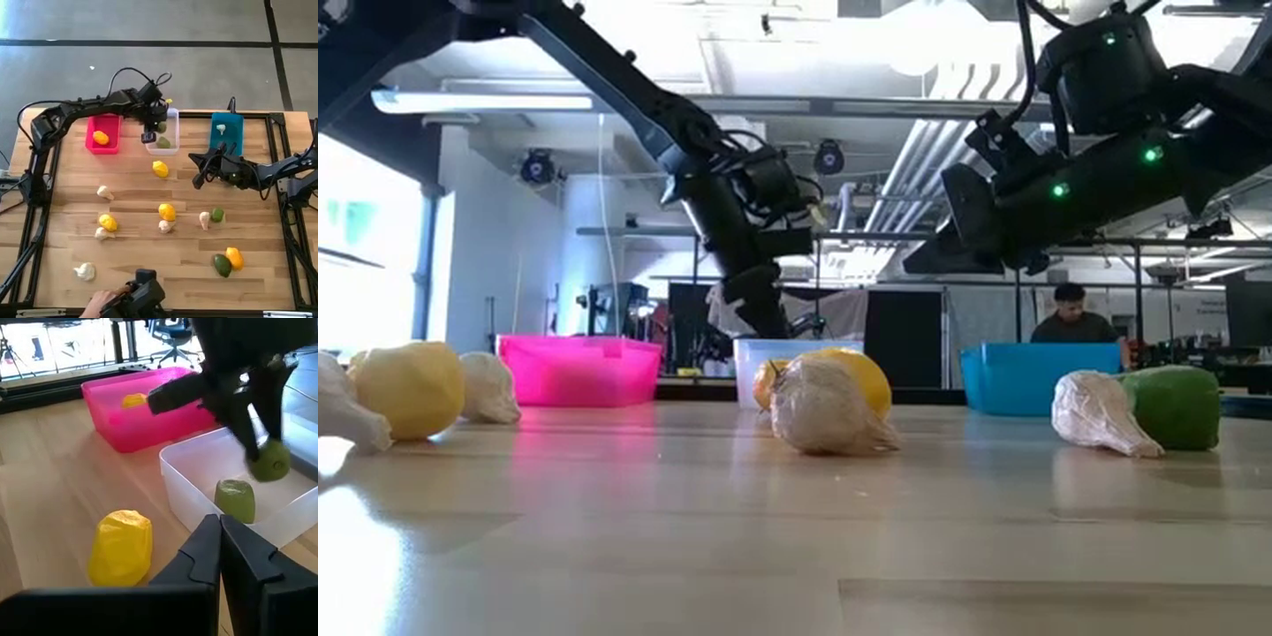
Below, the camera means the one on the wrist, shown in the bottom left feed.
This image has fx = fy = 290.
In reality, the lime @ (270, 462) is 0.04 meters wide.
